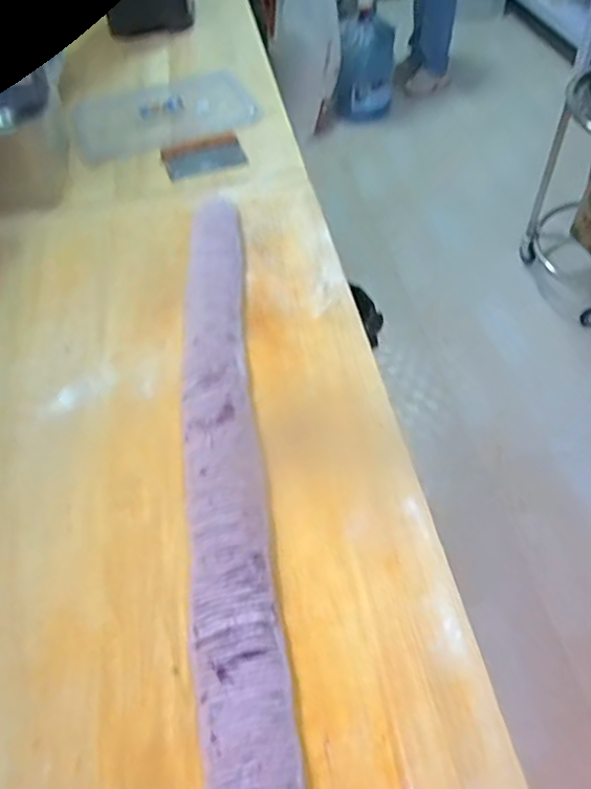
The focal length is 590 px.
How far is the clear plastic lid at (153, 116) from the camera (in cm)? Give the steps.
Edges: (72, 135), (251, 95)
Real span ~ 38.7 cm
Span in pixels = sqrt((251 - 72)**2 + (135 - 95)**2) = 183 px
Depth = focal length * real span / span in pixels = 590 * 38.7 / 183 = 124.8 cm
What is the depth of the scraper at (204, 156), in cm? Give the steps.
Edges: (163, 165), (241, 146)
Real span ~ 15.4 cm
Span in pixels = sqrt((241 - 163)**2 + (165 - 146)**2) = 80 px
Depth = focal length * real span / span in pixels = 590 * 15.4 / 80 = 113.6 cm
